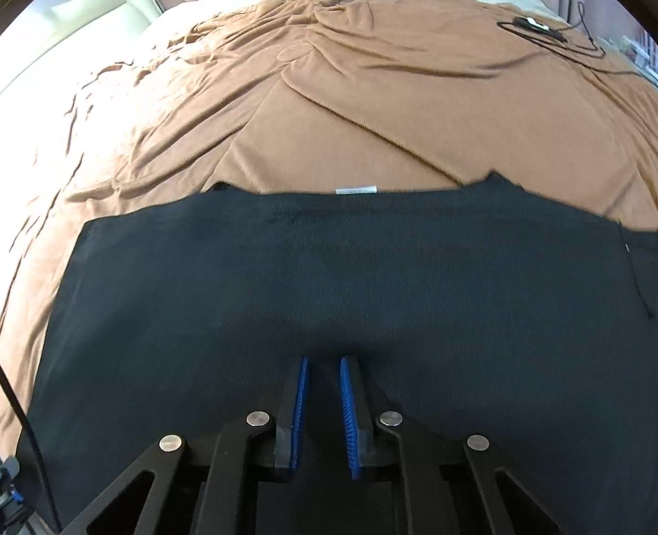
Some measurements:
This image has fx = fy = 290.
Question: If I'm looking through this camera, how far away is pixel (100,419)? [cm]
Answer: 12 centimeters

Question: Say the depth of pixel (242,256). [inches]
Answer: 6 inches

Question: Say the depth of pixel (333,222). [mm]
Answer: 157 millimeters

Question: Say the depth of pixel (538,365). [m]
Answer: 0.10 meters

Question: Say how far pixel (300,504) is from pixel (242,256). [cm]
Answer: 13 centimeters

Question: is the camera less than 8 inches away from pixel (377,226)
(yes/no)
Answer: yes

